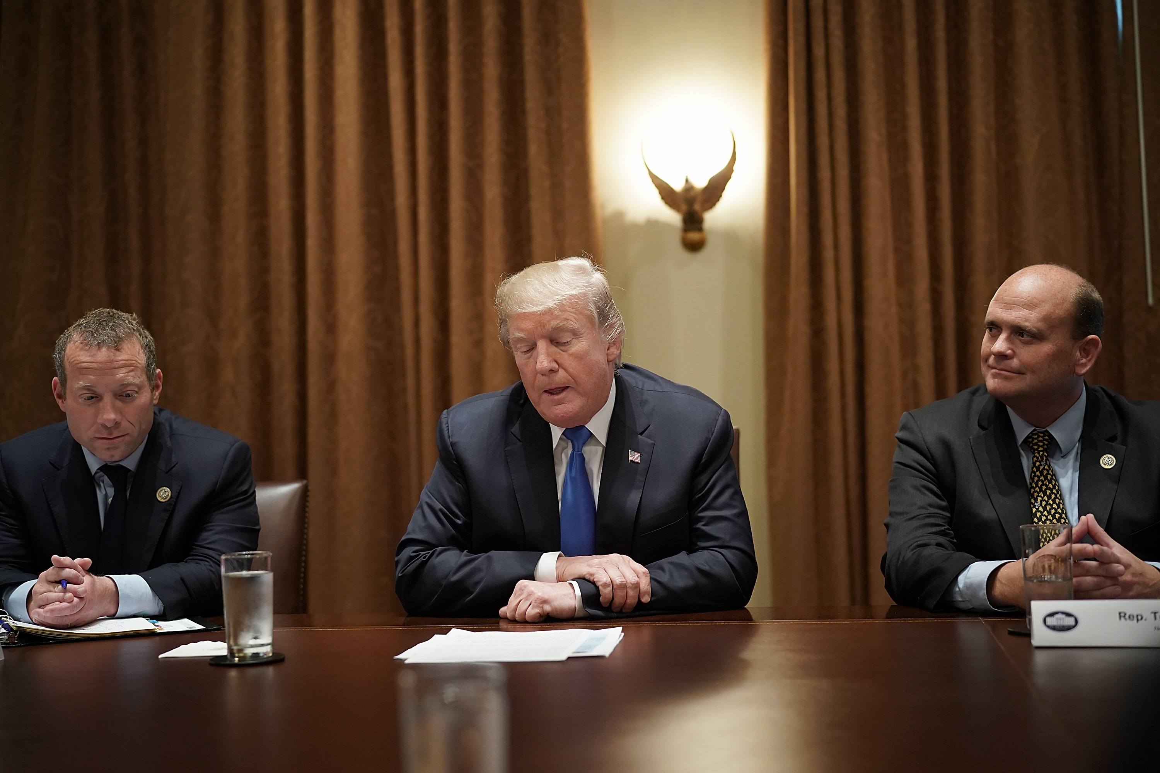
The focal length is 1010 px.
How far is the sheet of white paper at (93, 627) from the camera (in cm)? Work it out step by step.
Edges: (17, 629), (156, 626)
Physical span ≈ 26.8 cm
Apparent span = √((156 − 17)² + (629 − 626)²) = 139 px
Depth = focal length × physical span ÷ apparent span = 1010 × 26.8 ÷ 139 = 194.7 cm
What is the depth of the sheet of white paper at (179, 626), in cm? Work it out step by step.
Edges: (156, 630), (205, 626)
Physical span ≈ 9.7 cm
Apparent span = √((205 − 156)² + (630 − 626)²) = 49 px
Depth = focal length × physical span ÷ apparent span = 1010 × 9.7 ÷ 49 = 199.9 cm
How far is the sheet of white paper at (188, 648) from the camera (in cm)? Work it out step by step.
Edges: (159, 655), (226, 652)
Physical span ≈ 11.4 cm
Apparent span = √((226 − 159)² + (655 − 652)²) = 67 px
Depth = focal length × physical span ÷ apparent span = 1010 × 11.4 ÷ 67 = 171.9 cm
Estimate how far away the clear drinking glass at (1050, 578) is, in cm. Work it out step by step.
Edges: (1027, 524), (1030, 632)
Physical span ≈ 17.3 cm
Apparent span = √((1030 − 1027)² + (632 − 524)²) = 108 px
Depth = focal length × physical span ÷ apparent span = 1010 × 17.3 ÷ 108 = 161.8 cm
